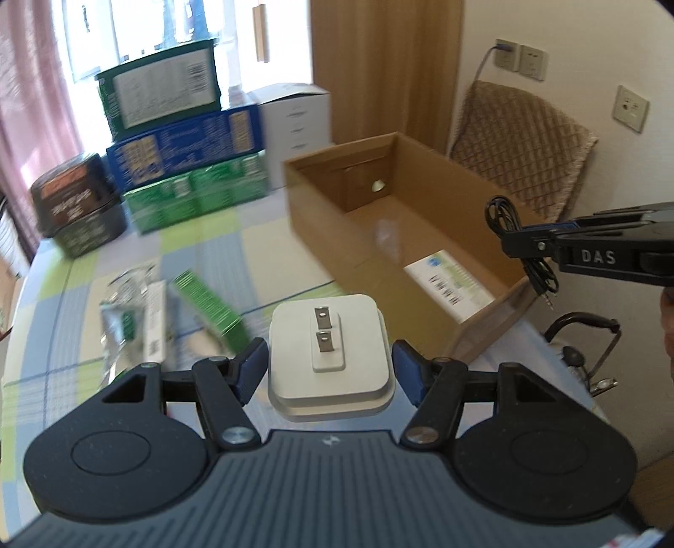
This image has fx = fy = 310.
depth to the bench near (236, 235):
521mm.
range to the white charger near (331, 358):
127mm.
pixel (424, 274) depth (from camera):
427mm.
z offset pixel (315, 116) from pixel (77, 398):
257mm.
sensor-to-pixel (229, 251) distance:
491mm.
